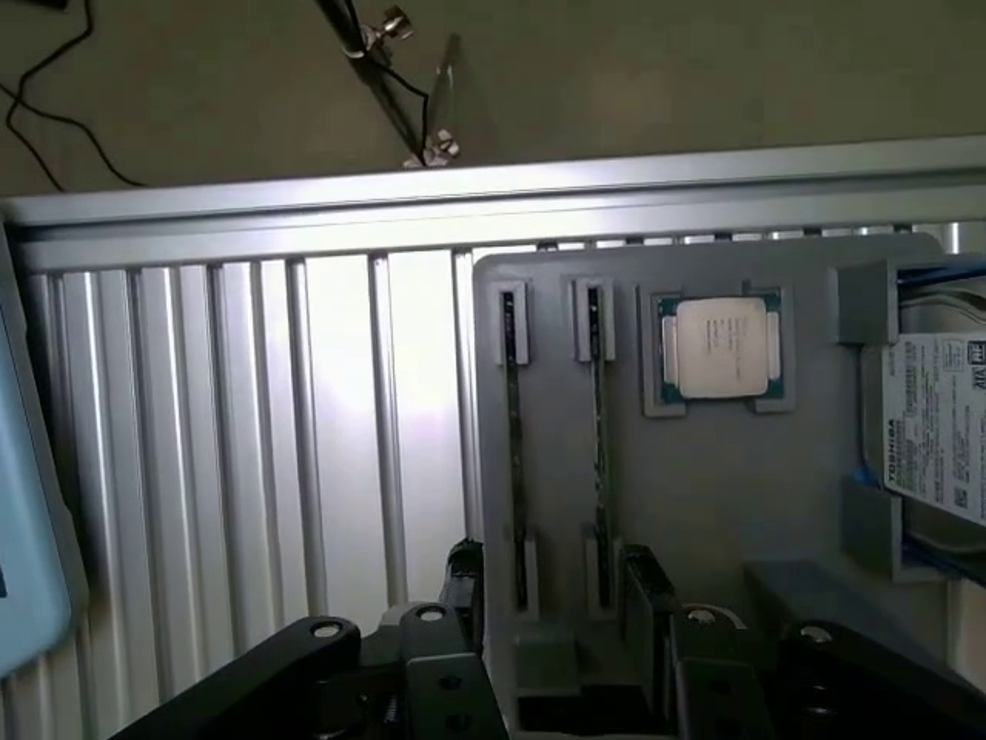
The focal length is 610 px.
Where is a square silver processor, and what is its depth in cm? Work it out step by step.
Pixel: (720, 343)
Opposite edges: (663, 350), (780, 345)
Apparent size = sqrt((780 - 663)^2 + (350 - 345)^2) = 117 px
Physical size: about 4.9 cm
Distance = focal length * physical size / apparent size = 610 * 4.9 / 117 = 25.5 cm
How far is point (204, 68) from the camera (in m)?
1.14
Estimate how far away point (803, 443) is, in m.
0.27
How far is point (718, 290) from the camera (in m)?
0.26
